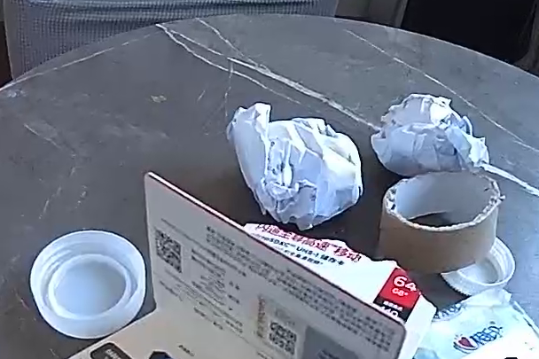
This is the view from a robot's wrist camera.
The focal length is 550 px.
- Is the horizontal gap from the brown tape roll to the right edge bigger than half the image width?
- No
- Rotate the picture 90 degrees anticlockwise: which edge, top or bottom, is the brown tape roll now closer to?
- Top
